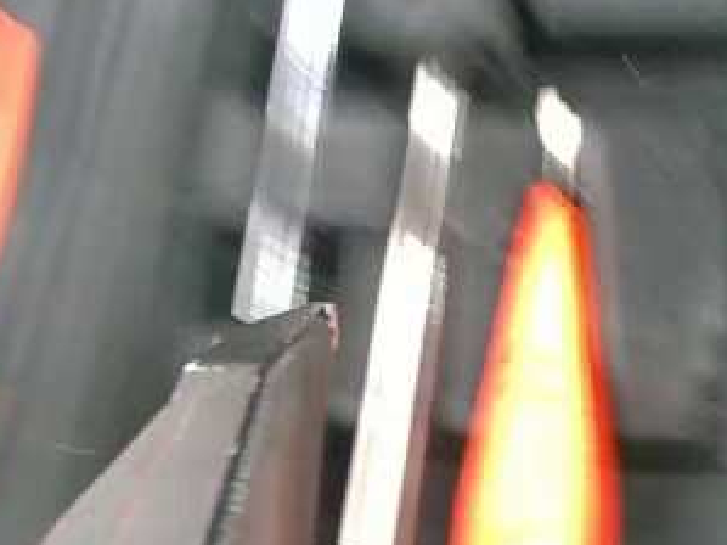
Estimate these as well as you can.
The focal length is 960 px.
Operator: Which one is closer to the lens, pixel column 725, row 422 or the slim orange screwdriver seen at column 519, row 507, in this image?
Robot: The slim orange screwdriver seen at column 519, row 507
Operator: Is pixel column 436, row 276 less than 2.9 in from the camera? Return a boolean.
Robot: False
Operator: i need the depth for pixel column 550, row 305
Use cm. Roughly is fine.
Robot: 13 cm
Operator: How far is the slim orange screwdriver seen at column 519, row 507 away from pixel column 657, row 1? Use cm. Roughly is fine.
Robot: 9 cm
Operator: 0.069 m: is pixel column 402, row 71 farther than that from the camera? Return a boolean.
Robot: True
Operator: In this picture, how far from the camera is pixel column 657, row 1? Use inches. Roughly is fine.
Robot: 6 in
